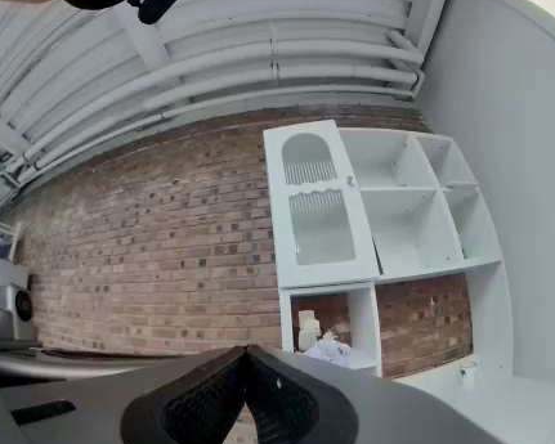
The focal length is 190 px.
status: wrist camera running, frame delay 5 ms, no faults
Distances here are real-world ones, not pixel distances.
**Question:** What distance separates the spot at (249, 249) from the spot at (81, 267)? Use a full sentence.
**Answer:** Measured in 3D, the distance from the spot at (249, 249) to the spot at (81, 267) is 118 centimeters.

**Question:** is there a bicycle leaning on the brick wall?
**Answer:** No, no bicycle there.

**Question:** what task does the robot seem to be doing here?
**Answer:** The task isn't clear, since the gripper isn't visibly holding anything and is just near a white shelf unit.

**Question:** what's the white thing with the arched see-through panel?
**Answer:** It's a cabinet door with a ribbed, see-through panel.

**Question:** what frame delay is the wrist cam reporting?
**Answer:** The wrist camera is reporting a frame delay of 5 ms.

